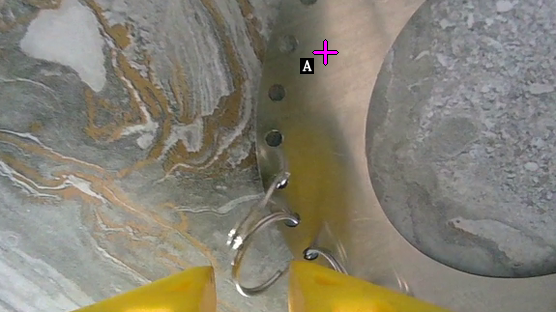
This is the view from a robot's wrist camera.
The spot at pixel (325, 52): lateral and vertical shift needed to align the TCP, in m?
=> Right 0.02 m, up 0.05 m
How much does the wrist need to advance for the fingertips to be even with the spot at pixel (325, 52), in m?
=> Approx. 0.02 m
